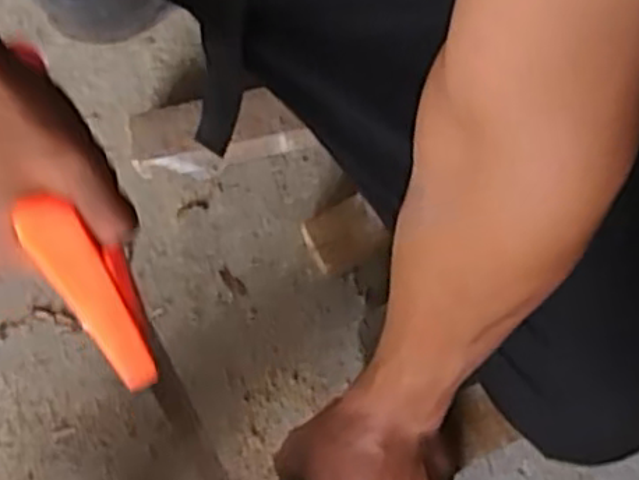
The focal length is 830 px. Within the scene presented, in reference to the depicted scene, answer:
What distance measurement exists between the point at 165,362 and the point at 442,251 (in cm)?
37.2

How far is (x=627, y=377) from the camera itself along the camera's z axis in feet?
1.356

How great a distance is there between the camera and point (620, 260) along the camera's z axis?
395mm

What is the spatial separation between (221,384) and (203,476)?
0.230 feet

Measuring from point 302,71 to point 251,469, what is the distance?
12.84 inches

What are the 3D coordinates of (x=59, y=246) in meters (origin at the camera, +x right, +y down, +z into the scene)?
(-0.101, 0.003, 0.331)

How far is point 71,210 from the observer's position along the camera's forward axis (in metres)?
0.327

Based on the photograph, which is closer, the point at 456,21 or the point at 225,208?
the point at 456,21

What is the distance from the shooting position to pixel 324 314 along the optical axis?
655 millimetres

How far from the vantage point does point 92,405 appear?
2.128 feet

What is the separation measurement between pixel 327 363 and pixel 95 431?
18.4 centimetres

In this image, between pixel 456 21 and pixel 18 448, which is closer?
pixel 456 21

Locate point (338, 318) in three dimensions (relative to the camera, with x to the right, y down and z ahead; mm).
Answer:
(15, 62, 654)

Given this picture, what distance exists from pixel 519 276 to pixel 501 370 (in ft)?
0.459

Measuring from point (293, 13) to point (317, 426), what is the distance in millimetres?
242

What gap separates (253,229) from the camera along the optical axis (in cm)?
67.3

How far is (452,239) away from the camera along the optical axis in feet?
1.068

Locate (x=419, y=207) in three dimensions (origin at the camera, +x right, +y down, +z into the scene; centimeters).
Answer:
(4.1, -1.3, 33.9)

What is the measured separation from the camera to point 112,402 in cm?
64.9

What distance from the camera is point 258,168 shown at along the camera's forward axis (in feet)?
2.237

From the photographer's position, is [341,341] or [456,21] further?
[341,341]
